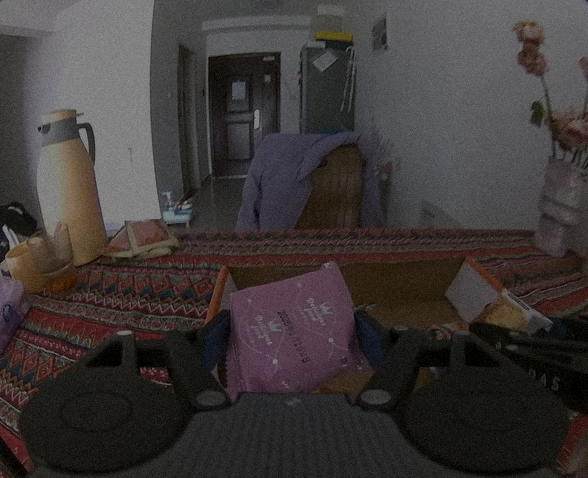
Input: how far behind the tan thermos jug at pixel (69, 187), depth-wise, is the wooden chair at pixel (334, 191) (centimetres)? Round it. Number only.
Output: 72
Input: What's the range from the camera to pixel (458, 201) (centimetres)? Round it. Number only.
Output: 114
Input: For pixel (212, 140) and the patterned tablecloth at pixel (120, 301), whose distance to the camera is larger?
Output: pixel (212, 140)
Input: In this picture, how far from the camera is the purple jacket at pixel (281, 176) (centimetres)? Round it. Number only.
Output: 109
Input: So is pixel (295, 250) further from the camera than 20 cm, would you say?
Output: Yes.
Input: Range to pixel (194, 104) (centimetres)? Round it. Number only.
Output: 349
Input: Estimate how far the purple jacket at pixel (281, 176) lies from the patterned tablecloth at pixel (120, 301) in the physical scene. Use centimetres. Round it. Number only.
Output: 84
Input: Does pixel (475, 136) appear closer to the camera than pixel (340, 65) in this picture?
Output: Yes.
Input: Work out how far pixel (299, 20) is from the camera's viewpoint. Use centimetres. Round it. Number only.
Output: 332
